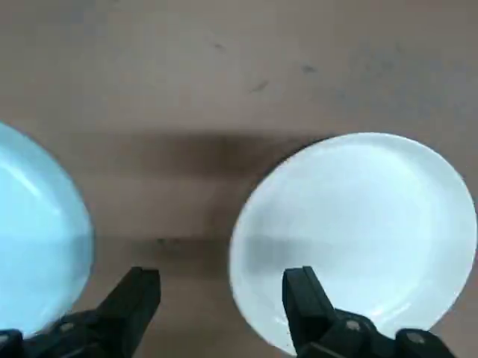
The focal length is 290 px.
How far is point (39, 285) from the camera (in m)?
0.187
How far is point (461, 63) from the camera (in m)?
0.204
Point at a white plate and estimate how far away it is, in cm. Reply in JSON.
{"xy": [45, 225], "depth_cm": 17.9}
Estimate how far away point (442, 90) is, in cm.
20.8
